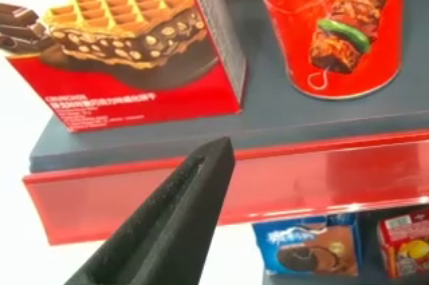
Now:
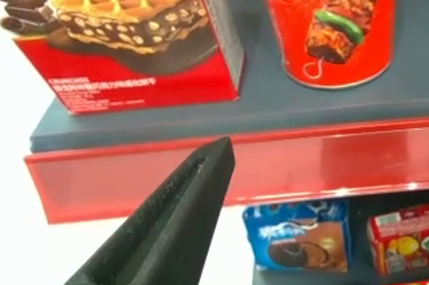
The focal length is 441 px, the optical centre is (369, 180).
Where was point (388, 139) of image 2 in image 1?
[397, 152]
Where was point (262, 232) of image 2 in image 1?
[270, 237]
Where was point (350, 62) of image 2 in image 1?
[357, 71]
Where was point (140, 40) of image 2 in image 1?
[137, 55]
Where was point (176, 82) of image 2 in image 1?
[176, 96]
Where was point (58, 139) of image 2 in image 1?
[57, 159]
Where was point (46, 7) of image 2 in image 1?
[38, 24]
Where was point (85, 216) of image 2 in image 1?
[87, 236]
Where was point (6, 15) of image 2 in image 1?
out of view
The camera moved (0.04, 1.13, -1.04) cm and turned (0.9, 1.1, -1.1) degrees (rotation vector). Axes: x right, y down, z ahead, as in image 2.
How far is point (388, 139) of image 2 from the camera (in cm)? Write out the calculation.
In image 1: (397, 152)
Lens distortion: small
Without the rotation = (397, 152) rotated by (-0.9, -1.1, 1.1) degrees = (389, 159)
Parallax in y = 159 - 139 = 20 px
Pixels from centre = 159 - 180 = -21 px
Depth = (focal length * move down - pixels from centre * move ahead) / parallax = (441 * 1.13 - (-21) * (-1.04)) / 20 = (498.33 - 21.84) / 20 = 476.49 / 20 = 23.8 cm
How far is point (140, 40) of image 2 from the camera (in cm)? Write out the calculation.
In image 1: (137, 55)
Lens distortion: small
Without the rotation = (137, 55) rotated by (-0.9, -1.1, 1.1) degrees = (130, 57)
Parallax in y = 57 - 40 = 17 px
Pixels from centre = 57 - 180 = -123 px
Depth = (focal length * move down - pixels from centre * move ahead) / parallax = (441 * 1.13 - (-123) * (-1.04)) / 17 = (498.33 - 127.92) / 17 = 370.41 / 17 = 21.8 cm
